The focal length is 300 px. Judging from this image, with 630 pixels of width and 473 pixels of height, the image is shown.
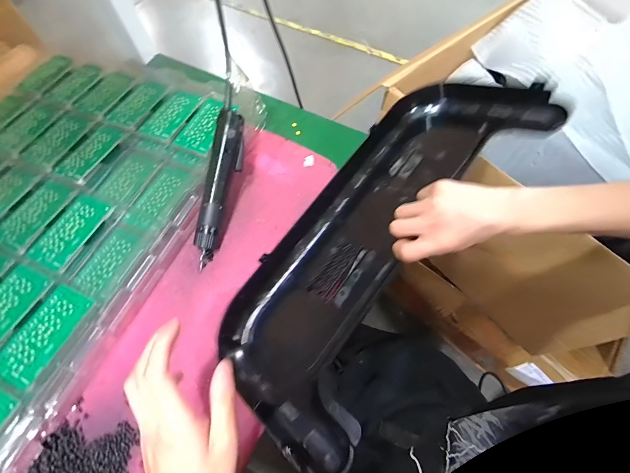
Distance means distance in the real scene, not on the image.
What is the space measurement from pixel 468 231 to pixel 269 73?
204.1 centimetres

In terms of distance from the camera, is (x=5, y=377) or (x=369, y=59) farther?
(x=369, y=59)

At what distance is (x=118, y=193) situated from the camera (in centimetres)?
44.7

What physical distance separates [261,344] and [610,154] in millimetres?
696

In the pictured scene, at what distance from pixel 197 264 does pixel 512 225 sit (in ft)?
1.292

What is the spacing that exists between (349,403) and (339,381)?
3.6 centimetres

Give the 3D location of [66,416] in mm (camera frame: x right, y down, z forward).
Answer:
(-285, 208, 341)

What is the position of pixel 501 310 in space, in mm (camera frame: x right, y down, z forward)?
(344, 136, 541)

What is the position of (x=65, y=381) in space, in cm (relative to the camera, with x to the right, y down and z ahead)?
(-28.2, 16.4, 33.7)

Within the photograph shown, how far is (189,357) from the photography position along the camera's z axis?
36.0 centimetres

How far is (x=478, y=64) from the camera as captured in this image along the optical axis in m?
0.655

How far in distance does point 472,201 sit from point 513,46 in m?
0.571

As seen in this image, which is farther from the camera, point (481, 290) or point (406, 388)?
point (481, 290)

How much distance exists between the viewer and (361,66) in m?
1.896

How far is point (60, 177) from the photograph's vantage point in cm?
45.3

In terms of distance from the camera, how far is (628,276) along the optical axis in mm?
376

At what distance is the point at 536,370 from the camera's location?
0.600m

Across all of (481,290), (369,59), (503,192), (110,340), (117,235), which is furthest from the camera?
(369,59)

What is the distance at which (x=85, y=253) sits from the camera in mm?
399

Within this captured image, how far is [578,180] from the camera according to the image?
1.837 feet

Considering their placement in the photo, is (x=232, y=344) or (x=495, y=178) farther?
(x=495, y=178)

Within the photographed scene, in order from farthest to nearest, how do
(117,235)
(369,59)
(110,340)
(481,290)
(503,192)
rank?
(369,59)
(481,290)
(117,235)
(110,340)
(503,192)

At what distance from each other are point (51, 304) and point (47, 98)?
0.393 m
